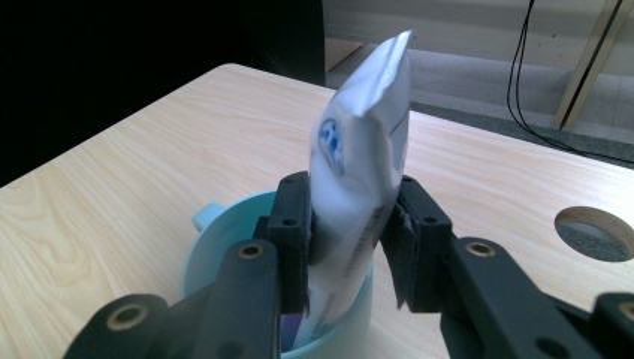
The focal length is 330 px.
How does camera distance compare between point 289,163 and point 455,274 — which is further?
point 289,163

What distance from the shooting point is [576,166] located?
28.4cm

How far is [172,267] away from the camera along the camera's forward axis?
10.81 inches

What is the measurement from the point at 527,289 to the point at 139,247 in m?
0.314

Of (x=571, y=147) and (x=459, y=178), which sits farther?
(x=571, y=147)

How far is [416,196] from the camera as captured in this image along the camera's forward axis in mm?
88

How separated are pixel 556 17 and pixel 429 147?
40.39 inches

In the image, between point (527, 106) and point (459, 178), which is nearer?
point (459, 178)

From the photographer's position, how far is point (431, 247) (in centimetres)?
7.5

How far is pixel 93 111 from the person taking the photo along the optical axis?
850mm

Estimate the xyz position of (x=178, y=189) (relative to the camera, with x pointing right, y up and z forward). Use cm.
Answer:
(-14.7, -1.1, 34.6)

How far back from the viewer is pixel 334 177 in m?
0.078

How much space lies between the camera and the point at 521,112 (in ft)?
4.209

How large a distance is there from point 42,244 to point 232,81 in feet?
1.066

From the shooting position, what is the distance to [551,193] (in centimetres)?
26.7

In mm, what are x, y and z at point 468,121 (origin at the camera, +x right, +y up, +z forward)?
(614, 230, 1306)

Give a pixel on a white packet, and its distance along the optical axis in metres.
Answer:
(362, 157), 0.071 metres

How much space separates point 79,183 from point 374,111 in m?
0.433
